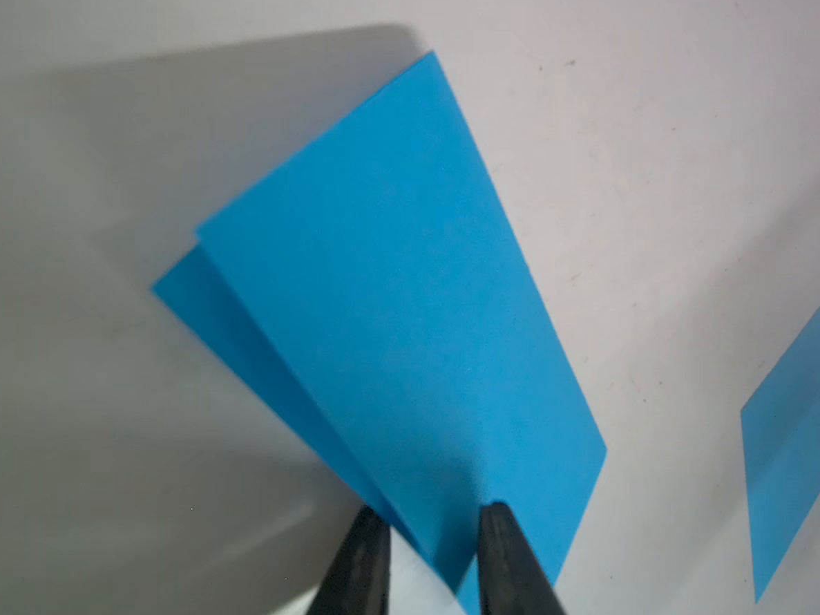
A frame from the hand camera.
Q: For this image, determine the depth of the folded paper at (398, 320). Use centimetres.
A: About 8.8 cm
Q: how much do i slide the jaws over and up or down so they're lined up on the folded paper at (398, 320)
Use centimetres.
A: Left by 0.7 cm, then up by 3.9 cm
